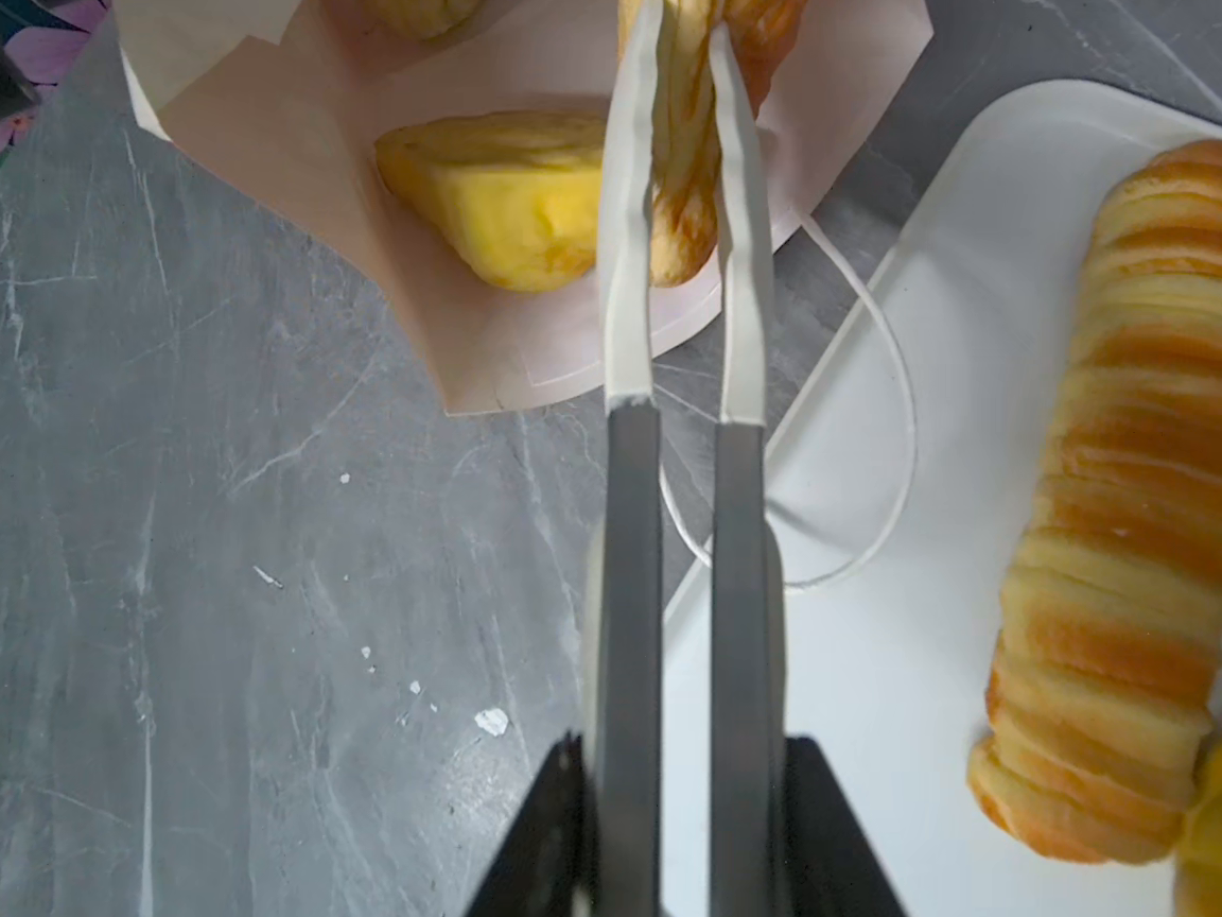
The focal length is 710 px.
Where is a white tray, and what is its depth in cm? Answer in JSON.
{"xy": [882, 702], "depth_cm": 22.6}
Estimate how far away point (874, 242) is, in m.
0.274
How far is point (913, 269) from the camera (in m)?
0.263
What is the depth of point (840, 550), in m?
0.242
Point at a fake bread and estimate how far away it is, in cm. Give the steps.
Position in the image: (1136, 502)
Edges: (1067, 862), (1206, 141)
Size in the image = sqrt((1206 - 1067)^2 + (862 - 141)^2) = 734 px
Actual size: about 19.9 cm
Distance = focal length * actual size / size in the image = 710 * 19.9 / 734 = 19.2 cm
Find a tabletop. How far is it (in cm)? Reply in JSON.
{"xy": [167, 524], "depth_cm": 33.8}
